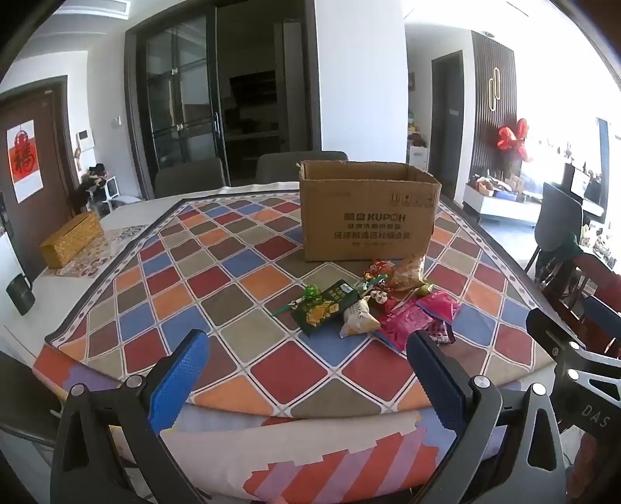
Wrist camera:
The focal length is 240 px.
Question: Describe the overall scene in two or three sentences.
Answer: A robotic gripper reaches over a dining table in a bright home, where a cloth with a colourful diamond pattern is spread out. A brown carton stands on the table with a small pile of shiny, colourful packets in front of it. Chairs, a dark-framed doorway and a living area are visible in the background.

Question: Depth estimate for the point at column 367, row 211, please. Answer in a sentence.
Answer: The depth of the point at column 367, row 211 is 36.0cm.

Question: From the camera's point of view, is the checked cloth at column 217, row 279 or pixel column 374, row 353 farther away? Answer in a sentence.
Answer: Between pixel column 374, row 353 and the checked cloth at column 217, row 279, the greater distance from the camera belongs to the checked cloth at column 217, row 279.

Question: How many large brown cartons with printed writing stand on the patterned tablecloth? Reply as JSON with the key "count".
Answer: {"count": 1}

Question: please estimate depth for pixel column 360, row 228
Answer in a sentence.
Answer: The camera is separated from pixel column 360, row 228 by 37.9cm.

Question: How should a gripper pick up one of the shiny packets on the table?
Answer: Pinch gently, without crushing it.

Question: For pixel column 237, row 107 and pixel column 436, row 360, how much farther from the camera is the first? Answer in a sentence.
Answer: The extra depth of pixel column 237, row 107 over pixel column 436, row 360 is 292.6cm.

